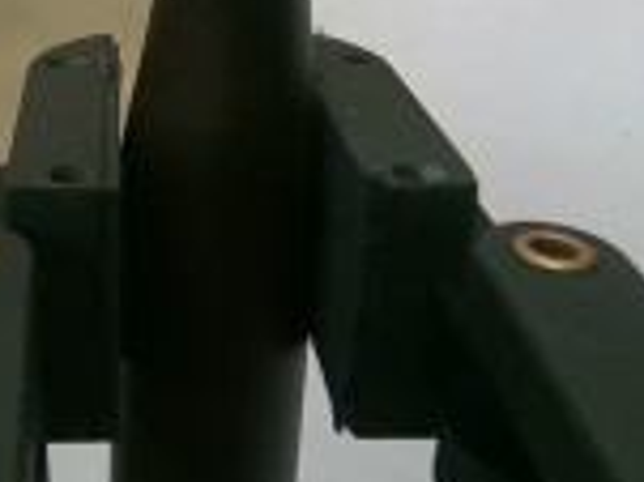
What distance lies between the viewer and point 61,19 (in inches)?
9.25

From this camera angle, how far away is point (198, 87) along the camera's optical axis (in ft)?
0.286

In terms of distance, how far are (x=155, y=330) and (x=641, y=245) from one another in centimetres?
19.1

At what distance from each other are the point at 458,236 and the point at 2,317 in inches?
1.54

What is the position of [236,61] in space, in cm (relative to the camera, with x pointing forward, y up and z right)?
(8.7, 1.7, -0.8)

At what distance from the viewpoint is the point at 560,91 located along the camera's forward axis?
290mm

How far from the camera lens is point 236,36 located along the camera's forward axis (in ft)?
0.285

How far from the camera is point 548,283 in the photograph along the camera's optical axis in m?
0.077

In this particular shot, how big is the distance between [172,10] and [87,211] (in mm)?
23

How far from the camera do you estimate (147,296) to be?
0.090m

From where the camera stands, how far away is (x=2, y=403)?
0.058 m

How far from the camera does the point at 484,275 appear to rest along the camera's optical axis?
3.07 inches

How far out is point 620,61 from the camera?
0.292 meters

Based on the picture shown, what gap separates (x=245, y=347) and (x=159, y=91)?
1.03 inches

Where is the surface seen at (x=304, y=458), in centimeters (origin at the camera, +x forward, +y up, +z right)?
(23.8, -5.3, -0.5)

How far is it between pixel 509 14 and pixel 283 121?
24.0cm

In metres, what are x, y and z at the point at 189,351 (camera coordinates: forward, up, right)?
(0.090, -0.011, -0.013)
